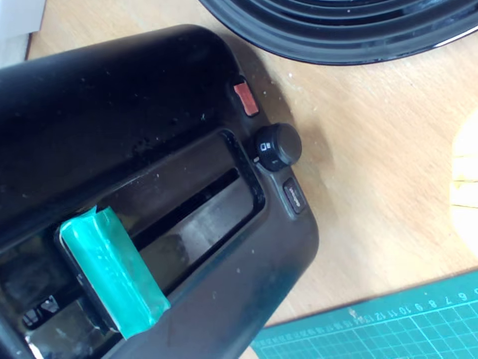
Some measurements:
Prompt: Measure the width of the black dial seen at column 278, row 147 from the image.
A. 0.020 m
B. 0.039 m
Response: B

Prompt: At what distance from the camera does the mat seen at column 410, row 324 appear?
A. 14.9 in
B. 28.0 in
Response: A

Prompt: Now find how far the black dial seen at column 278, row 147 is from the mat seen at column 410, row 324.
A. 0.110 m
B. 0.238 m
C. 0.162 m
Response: B

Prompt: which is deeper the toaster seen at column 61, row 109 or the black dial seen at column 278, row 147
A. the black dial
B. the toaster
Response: A

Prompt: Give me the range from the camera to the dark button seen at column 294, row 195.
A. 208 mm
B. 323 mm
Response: B

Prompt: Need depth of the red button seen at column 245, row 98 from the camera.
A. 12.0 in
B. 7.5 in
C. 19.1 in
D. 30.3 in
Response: A

